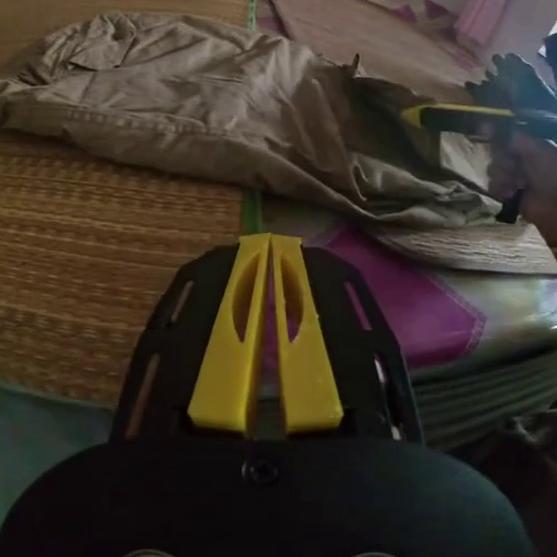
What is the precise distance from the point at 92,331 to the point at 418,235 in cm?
29.5

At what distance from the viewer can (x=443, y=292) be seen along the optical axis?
10.79 inches

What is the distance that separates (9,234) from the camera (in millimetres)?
178

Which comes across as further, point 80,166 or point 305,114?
point 305,114

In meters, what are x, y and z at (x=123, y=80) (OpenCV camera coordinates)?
(-0.162, -0.199, 0.252)

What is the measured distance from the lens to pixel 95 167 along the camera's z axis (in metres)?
0.227

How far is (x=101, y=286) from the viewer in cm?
18.5

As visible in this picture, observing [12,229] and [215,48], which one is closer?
[12,229]

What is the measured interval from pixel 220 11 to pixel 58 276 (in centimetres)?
69.3

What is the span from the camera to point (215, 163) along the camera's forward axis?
0.243 metres

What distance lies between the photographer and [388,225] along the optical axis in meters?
0.284

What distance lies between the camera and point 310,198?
26.4cm

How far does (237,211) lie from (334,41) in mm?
664

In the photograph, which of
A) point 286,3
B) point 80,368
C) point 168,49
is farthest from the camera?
point 286,3

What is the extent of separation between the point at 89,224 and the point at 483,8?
2570mm

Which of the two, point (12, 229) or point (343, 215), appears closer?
point (12, 229)

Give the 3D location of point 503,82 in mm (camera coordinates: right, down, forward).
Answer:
(696, -563, 664)

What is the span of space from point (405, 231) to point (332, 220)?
0.259 feet

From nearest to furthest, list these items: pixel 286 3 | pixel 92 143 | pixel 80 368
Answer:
1. pixel 80 368
2. pixel 92 143
3. pixel 286 3

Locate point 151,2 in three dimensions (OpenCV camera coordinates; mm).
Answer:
(-297, -619, 486)

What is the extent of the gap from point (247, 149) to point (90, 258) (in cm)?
14.9

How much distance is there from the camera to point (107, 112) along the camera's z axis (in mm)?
214

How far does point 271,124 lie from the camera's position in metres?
0.290
